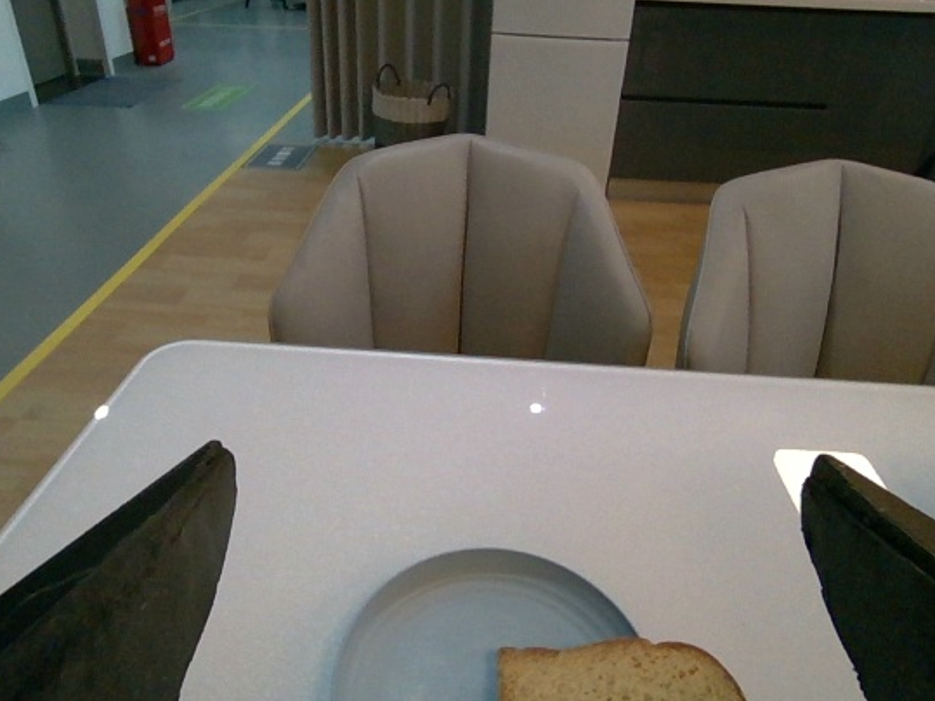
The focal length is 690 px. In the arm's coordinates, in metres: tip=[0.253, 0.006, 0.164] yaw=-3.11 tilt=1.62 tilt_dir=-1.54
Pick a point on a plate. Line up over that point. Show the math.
Plate: at (436, 644)
Where the gripper would land: below the image
Gap right in the image ≈ -0.008 m
Gap up in the image ≈ 0.228 m
Image right, in the arm's axes = (cos(yaw), sin(yaw)) = (cos(-3.11), sin(-3.11)) = (-1.000, -0.032)
Image up, in the arm's axes = (-sin(yaw), cos(yaw)) = (0.032, -1.000)
Move = gap right · image right + gap up · image up = -0.008 · (-1.000, -0.032) + 0.228 · (0.032, -1.000) = (0.015, -0.228) m
New position = tip + move = (0.253, 0.006) + (0.015, -0.228) = (0.268, -0.222) m
Distance to move = √(0.015² + (-0.228)²) = 0.228 m
Already lined up (within 0.02 m)? 0.228 ≥ 0.02, so no
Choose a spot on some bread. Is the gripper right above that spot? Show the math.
Bread: at (628, 689)
Where the gripper would land: below the image
Gap right in the image ≈ 0.102 m
Gap up in the image ≈ 0.173 m
Image right, in the arm's axes = (cos(yaw), sin(yaw)) = (cos(-3.11), sin(-3.11)) = (-1.000, -0.032)
Image up, in the arm's axes = (-sin(yaw), cos(yaw)) = (0.032, -1.000)
Move = gap right · image right + gap up · image up = 0.102 · (-1.000, -0.032) + 0.173 · (0.032, -1.000) = (-0.096, -0.176) m
New position = tip + move = (0.253, 0.006) + (-0.096, -0.176) = (0.157, -0.170) m
Distance to move = √((-0.096)² + (-0.176)²) = 0.200 m
Lined up (within 0.02 m)? 0.200 ≥ 0.02, so no
